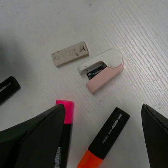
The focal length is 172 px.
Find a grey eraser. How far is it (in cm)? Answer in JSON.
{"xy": [70, 53], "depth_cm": 25.3}
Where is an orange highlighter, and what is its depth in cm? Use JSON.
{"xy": [103, 146], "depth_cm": 23.8}
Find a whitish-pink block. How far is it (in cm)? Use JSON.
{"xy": [104, 70], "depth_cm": 23.2}
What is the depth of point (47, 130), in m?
0.109
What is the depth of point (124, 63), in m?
0.252
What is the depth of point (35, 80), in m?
0.270
